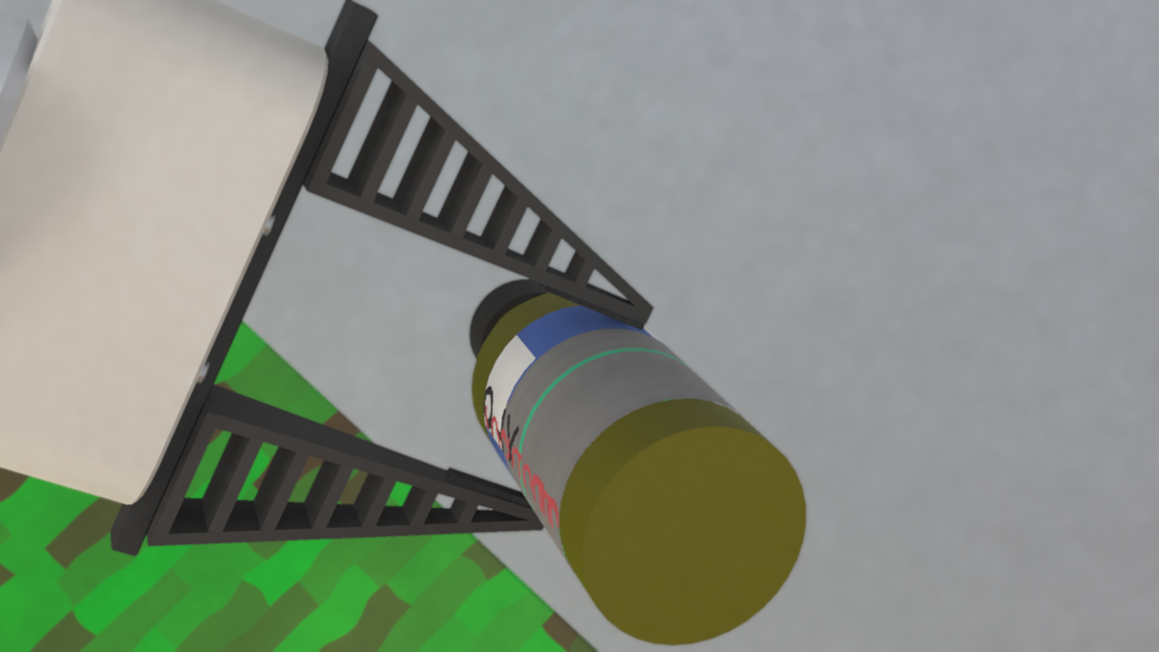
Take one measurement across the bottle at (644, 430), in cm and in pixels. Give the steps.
Actual span ~ 4.6 cm
Endpoints: (548, 532), (697, 375)
Span in pixels = sqrt((697 - 548)**2 + (532 - 375)**2) = 216 px
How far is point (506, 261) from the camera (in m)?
0.32
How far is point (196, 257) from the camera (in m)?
0.28
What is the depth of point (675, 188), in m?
1.58
